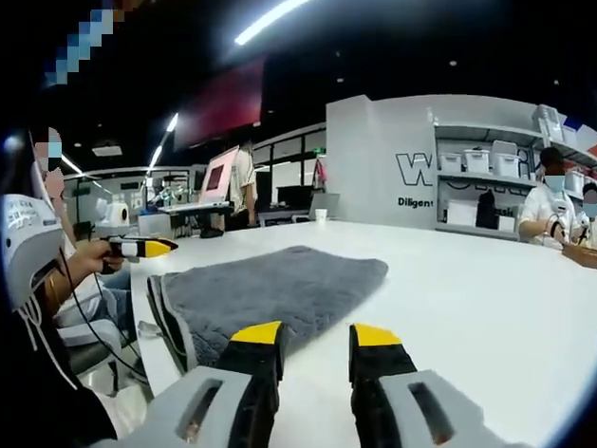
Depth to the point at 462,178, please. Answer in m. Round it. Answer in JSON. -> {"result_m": 1.87}
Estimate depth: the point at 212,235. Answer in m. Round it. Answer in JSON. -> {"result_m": 0.73}
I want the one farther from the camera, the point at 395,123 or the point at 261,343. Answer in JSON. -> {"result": "point at 395,123"}
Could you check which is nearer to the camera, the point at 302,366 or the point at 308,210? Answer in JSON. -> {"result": "point at 302,366"}
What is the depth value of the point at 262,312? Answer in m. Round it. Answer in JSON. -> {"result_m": 0.19}
